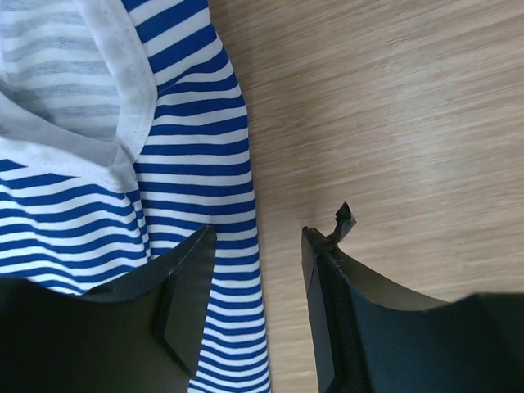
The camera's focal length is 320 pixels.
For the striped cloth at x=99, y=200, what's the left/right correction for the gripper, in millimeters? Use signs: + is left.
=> 73
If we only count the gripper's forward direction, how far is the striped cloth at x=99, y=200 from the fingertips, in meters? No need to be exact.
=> 0.01
